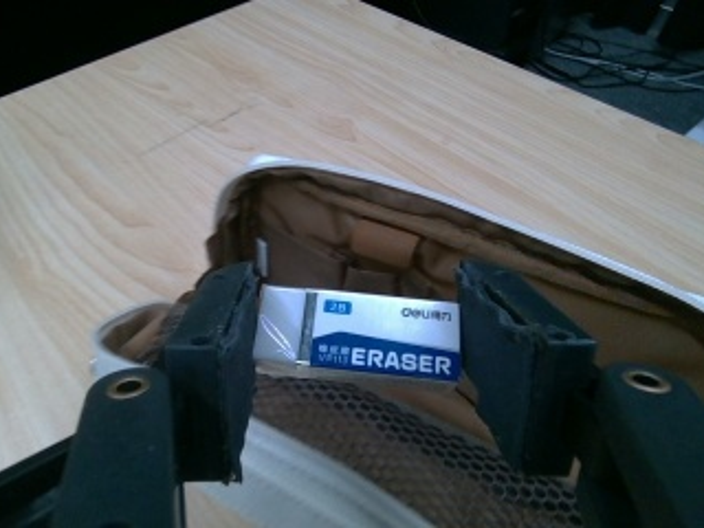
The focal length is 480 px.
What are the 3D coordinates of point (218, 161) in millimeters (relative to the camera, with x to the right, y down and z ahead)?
(-97, -74, 340)

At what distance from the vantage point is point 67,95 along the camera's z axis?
0.39m

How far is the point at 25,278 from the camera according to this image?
0.27 metres

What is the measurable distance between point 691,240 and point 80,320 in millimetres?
369

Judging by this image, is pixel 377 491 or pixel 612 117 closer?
pixel 377 491

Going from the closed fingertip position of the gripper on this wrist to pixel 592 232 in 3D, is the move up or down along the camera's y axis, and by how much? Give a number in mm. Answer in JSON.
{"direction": "up", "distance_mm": 27}

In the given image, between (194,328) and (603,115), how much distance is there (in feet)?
1.36

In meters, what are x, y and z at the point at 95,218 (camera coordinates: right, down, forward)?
(-0.167, -0.029, 0.300)

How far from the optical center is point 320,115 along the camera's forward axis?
38.1 centimetres

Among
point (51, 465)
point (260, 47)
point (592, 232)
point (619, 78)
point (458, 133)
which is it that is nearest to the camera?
point (51, 465)

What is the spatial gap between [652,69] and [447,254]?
6.417 feet

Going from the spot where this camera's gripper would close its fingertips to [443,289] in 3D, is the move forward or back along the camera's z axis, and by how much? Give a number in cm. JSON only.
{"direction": "forward", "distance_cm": 8.0}

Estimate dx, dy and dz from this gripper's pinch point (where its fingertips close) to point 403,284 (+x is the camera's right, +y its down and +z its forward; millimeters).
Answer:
(20, 2, 90)

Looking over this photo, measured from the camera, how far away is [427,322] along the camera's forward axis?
88 millimetres

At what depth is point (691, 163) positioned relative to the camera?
0.36 metres

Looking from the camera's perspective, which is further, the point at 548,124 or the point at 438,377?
the point at 548,124

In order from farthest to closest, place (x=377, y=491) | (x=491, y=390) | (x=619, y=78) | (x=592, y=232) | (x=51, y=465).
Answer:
1. (x=619, y=78)
2. (x=592, y=232)
3. (x=377, y=491)
4. (x=491, y=390)
5. (x=51, y=465)

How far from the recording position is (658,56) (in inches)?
70.13

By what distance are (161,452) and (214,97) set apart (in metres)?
0.39

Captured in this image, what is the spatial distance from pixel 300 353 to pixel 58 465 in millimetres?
40

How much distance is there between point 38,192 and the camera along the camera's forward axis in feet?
1.03

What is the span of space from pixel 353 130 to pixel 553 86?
0.18m

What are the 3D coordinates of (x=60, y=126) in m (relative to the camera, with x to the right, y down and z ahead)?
(-0.231, -0.109, 0.361)

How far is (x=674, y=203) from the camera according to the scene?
33.5 cm

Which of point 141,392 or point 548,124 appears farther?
point 548,124

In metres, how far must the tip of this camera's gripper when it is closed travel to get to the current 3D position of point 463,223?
0.07

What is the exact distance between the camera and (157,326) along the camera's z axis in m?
0.19
